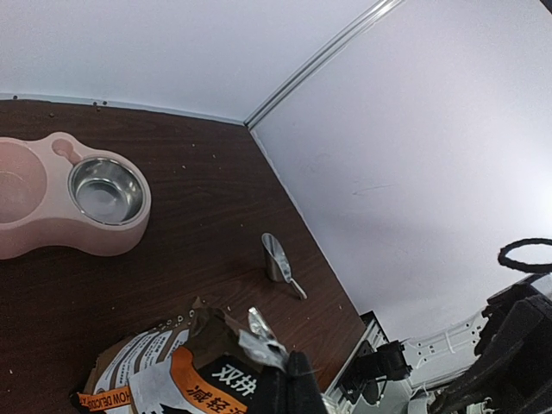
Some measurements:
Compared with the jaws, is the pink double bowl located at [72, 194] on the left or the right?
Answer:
Left
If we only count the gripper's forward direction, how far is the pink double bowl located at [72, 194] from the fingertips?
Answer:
22.4 centimeters
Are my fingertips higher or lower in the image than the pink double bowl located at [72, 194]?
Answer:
Lower
